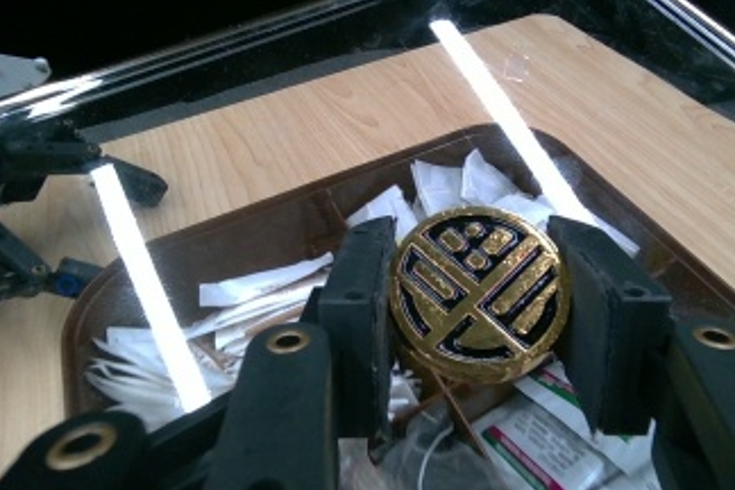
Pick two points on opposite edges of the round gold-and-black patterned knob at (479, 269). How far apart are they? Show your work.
Real span ≈ 3.3 cm
Edge pixels: (479, 207), (479, 382)
Span in the image = 382 - 207 = 175 px
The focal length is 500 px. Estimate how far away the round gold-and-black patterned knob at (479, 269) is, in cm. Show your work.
Depth = focal length * real span / span in the image = 500 * 3.3 / 175 = 9.4 cm
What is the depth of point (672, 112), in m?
0.403
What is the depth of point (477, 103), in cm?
41.4
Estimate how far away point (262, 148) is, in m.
0.376
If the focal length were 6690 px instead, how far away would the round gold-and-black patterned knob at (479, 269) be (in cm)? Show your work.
Depth = focal length * real span / span in the image = 6690 * 3.3 / 175 = 126.2 cm
